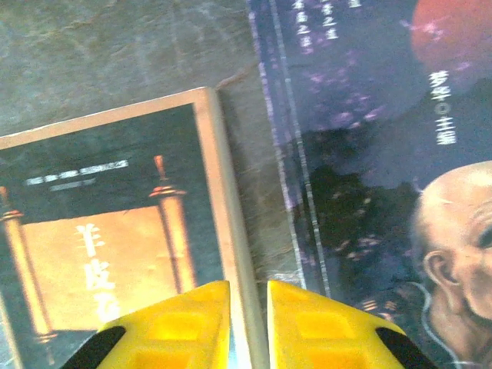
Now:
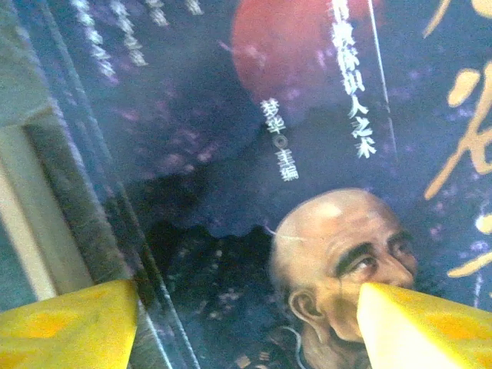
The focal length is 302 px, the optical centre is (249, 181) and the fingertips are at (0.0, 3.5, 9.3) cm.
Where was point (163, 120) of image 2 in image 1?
[341, 83]
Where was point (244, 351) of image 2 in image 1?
[372, 296]
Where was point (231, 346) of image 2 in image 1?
[361, 287]
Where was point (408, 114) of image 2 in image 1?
out of view
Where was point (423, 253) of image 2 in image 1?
out of view
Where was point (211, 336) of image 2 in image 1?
[346, 273]
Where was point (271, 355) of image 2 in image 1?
[398, 306]
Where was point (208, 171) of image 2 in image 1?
[372, 128]
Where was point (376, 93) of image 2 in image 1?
out of view
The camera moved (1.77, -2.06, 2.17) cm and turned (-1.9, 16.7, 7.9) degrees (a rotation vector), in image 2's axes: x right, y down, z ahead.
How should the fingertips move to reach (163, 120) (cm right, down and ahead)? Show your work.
Match in image 1: (341, 83)
Lens distortion: small
With the camera's turn undone = (341, 83) rotated by (1.9, -16.7, -7.9) degrees = (237, 70)
Shift in x = 237 − 163 = 74 px
Pixels from centre = 237 − 249 = -12 px
Depth = (focal length × move right − pixels from centre × move ahead) ÷ shift = (302 × 1.77 − (-12) × 2.17) ÷ 74 = (534.54 − (-26.04)) ÷ 74 = 560.58 ÷ 74 = 7.6 cm
Right of the camera = (x − centre x) × depth ÷ focal length = (163 − 249) × 7.6 ÷ 302 = -2.2 cm
Down from the camera = (y − centre y) × depth ÷ focal length = (120 − 181) × 7.6 ÷ 302 = -1.5 cm
From the fingertips = (right, down, depth) − fingertips = (-2.2, -1.5, 7.6) − (0.0, 3.5, 9.3) = (-2.2, -5.0, -1.7) cm
If I closed now, would that point be between the fingertips? no
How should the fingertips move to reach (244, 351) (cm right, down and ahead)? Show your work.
Match in image 1: (372, 296)
Lens distortion: small
With the camera's turn undone = (372, 296) rotated by (1.9, -16.7, -7.9) degrees = (290, 266)
Shift in y = 266 − 351 = -85 px
Pixels from centre = 266 − 181 = 85 px
Depth = (focal length × move down − pixels from centre × move ahead) ÷ shift = (302 × (-2.06) − 85 × 2.17) ÷ (-85) = (-622.12 − 184.45) ÷ (-85) = -806.57 ÷ (-85) = 9.5 cm
Right of the camera = (x − centre x) × depth ÷ focal length = (244 − 249) × 9.5 ÷ 302 = -0.2 cm
Down from the camera = (y − centre y) × depth ÷ focal length = (351 − 181) × 9.5 ÷ 302 = 5.3 cm
From the fingertips = (right, down, depth) − fingertips = (-0.2, 5.3, 9.5) − (0.0, 3.5, 9.3) = (-0.2, 1.8, 0.2) cm
If I closed now, would that point be between the fingertips? maybe
